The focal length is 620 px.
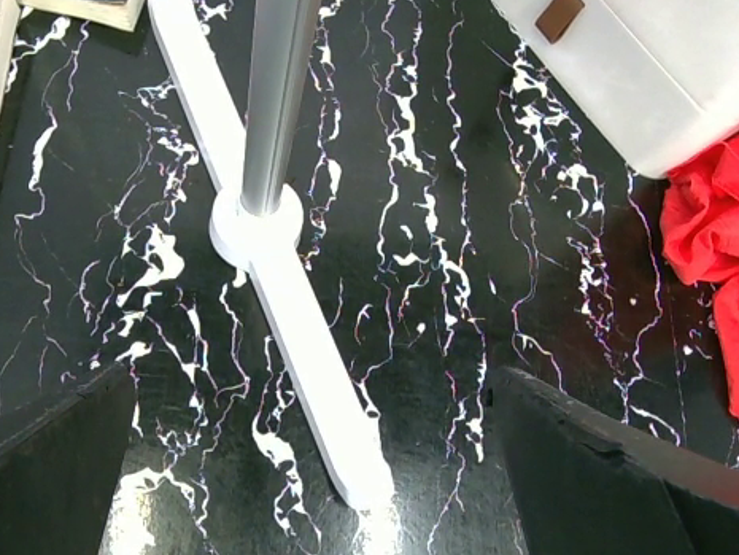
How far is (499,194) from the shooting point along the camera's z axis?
45.4 cm

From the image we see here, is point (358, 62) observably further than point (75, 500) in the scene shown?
Yes

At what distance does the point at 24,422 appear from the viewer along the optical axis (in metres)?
0.095

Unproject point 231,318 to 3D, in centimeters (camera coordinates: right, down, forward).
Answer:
(-8.8, 2.6, 38.7)

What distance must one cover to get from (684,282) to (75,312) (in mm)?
412

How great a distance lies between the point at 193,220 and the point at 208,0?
7.14 inches

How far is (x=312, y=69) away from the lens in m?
0.460

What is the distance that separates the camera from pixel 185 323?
1.247ft

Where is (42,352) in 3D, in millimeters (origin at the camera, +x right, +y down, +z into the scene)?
(-198, 45, 357)

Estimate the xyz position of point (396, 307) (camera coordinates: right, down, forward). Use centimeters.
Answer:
(1.7, 2.0, 41.1)

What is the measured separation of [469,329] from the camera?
415 millimetres

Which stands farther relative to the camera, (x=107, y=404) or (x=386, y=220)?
(x=386, y=220)

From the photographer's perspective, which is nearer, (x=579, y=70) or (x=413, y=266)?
(x=413, y=266)

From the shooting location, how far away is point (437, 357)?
40.5 centimetres

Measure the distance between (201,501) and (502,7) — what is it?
429mm

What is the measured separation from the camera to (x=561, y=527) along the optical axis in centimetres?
11.1

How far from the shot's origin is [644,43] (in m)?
0.422

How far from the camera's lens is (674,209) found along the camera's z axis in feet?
1.510

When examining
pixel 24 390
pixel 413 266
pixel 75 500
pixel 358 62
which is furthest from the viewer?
pixel 358 62

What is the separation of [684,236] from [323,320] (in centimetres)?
25.5

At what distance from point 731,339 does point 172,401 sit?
376mm

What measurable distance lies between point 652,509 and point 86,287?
1.194 feet

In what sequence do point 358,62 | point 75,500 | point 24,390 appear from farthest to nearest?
1. point 358,62
2. point 24,390
3. point 75,500
